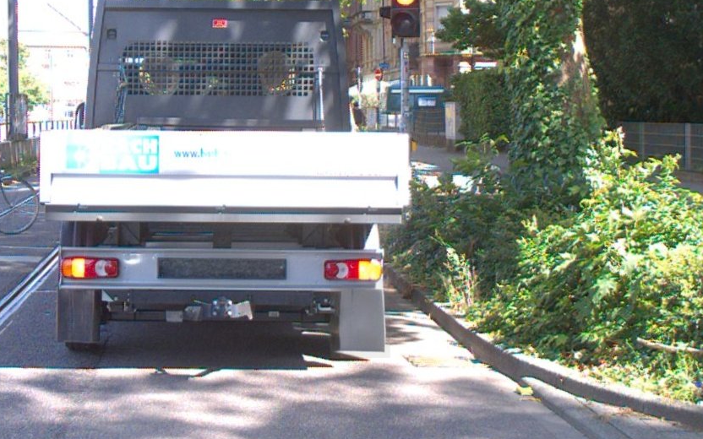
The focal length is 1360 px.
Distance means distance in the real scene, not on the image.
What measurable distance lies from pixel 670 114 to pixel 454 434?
25013 mm

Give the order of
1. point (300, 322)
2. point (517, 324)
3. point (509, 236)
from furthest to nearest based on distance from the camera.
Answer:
point (509, 236)
point (300, 322)
point (517, 324)

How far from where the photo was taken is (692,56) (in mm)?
28699

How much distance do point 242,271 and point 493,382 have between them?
158 centimetres

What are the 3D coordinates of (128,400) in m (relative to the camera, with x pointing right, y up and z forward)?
(-1.20, -0.93, 7.30)

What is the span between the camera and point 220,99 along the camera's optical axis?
1002cm

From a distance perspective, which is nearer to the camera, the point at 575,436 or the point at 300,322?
the point at 575,436

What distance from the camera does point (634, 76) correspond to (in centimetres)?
2853

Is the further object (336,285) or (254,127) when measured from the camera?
(254,127)

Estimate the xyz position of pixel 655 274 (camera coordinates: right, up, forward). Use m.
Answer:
(1.70, -0.29, 7.93)

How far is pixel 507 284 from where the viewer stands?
9.08 m

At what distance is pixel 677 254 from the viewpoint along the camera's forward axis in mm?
7924

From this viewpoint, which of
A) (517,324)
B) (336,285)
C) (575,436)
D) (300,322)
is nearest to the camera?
(575,436)

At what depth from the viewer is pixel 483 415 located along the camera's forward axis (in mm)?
7247

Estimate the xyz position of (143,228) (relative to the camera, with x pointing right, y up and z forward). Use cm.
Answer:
(-128, -6, 835)

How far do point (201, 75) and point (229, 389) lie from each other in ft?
9.94

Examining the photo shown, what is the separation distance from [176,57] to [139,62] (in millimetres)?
278

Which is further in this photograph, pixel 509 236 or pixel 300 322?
pixel 509 236

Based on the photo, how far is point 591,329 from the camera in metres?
8.43

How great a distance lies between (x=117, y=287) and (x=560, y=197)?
431 centimetres

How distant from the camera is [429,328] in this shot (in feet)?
32.7

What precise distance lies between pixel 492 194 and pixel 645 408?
567 cm

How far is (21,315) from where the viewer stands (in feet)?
33.1
